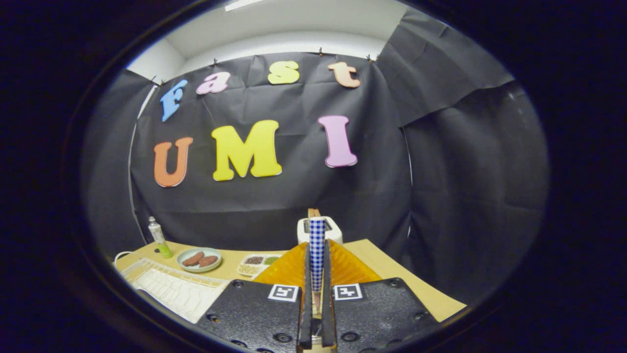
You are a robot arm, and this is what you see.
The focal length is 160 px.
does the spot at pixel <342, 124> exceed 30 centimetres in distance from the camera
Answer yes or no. Yes.
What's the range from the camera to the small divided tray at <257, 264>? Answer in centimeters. 46.7
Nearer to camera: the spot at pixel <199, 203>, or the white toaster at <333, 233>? white toaster at <333, 233>
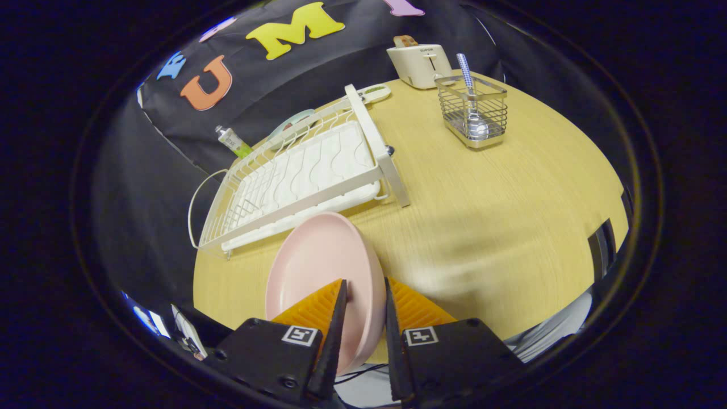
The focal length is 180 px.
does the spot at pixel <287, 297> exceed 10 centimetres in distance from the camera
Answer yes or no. Yes.
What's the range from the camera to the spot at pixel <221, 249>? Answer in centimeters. 33.6
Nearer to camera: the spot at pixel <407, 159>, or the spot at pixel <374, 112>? spot at pixel <407, 159>
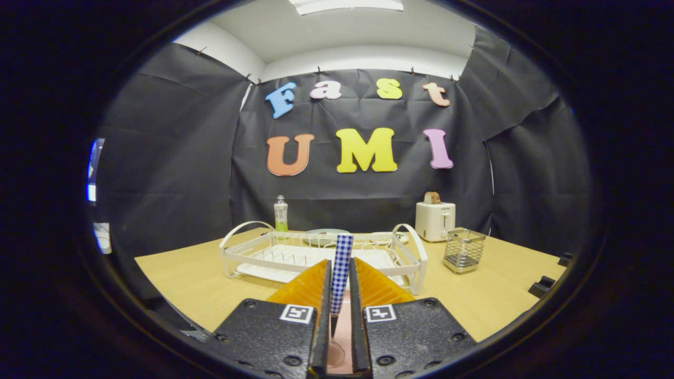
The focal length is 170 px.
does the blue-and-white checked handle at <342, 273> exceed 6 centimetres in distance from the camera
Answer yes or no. Yes.
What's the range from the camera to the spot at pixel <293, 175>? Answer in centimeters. 99.7
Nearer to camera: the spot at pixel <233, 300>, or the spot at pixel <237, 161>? spot at pixel <233, 300>
